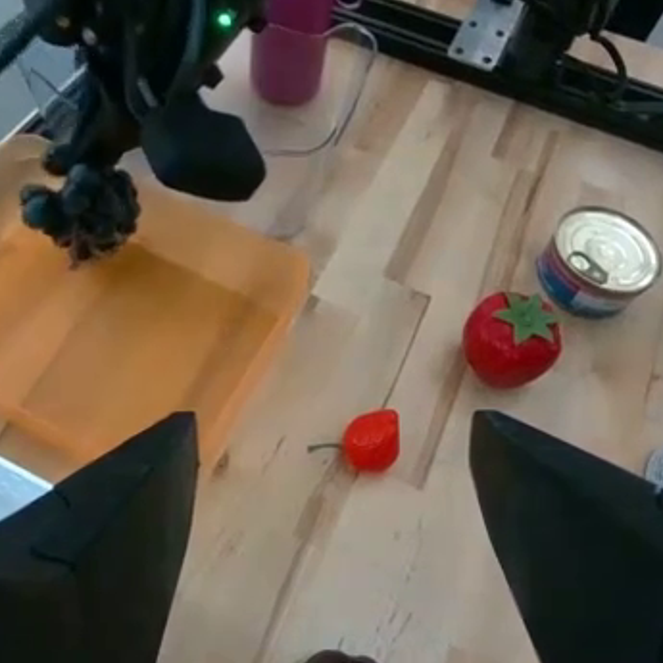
Getting the small red strawberry located at [368, 444] to the blue-labelled tin can located at [598, 262] means moving it which way on screen, right or left?

right

Is a 20 cm forward movement of the gripper going to overshoot the small red strawberry located at [368, 444] with the fingertips? Answer yes or no.

no

Assuming the small red strawberry located at [368, 444] stays put, should the blue-labelled tin can located at [598, 262] be carried down or up in the picture to reach it?

down

